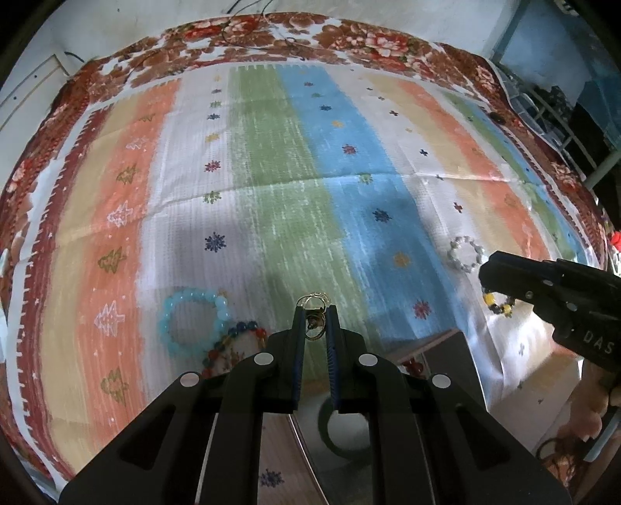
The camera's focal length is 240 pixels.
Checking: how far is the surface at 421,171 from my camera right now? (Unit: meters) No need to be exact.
0.33 m
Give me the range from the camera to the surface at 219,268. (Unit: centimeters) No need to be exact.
22 cm
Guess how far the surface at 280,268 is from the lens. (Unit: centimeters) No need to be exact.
24 cm
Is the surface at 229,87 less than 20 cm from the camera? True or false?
false
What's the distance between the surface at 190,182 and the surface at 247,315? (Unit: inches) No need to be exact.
7 in
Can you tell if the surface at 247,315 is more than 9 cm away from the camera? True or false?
true
